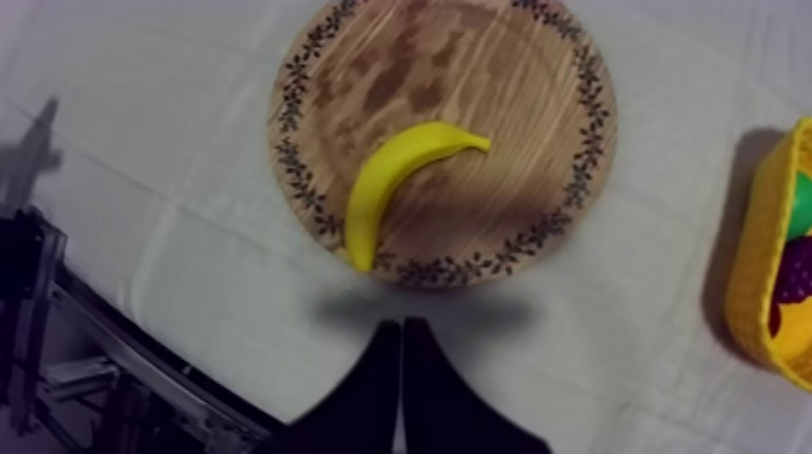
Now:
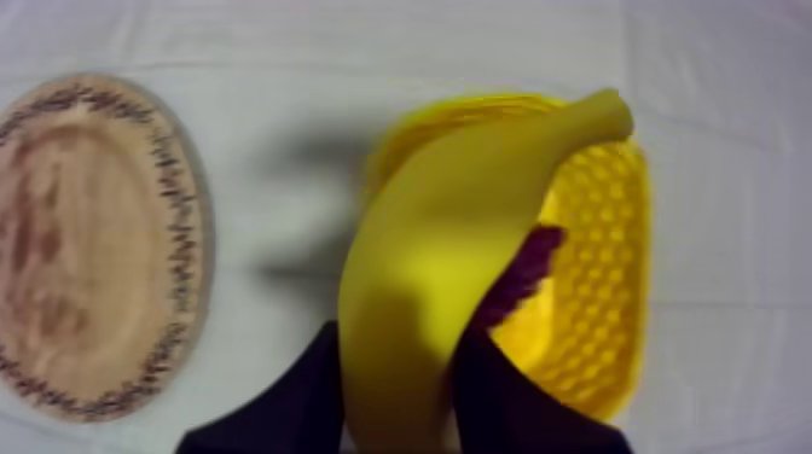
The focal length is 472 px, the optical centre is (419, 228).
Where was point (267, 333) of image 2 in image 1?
[629, 253]
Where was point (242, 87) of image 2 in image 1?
[653, 50]
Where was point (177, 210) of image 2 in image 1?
[592, 119]
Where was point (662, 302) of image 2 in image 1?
out of view
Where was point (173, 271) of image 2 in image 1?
[575, 168]
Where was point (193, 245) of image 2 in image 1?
[601, 154]
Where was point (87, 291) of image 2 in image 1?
[459, 154]
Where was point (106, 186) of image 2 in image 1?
[516, 72]
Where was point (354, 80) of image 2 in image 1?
[733, 84]
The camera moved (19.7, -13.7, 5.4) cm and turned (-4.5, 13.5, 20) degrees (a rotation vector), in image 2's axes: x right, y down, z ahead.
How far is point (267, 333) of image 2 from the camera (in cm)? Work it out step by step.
Match in image 1: (629, 253)
Lens distortion: too large to triangulate
Estimated depth: about 34.5 cm
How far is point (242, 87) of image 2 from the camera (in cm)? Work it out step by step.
Match in image 1: (653, 50)
Lens distortion: too large to triangulate
Estimated depth: about 34.6 cm
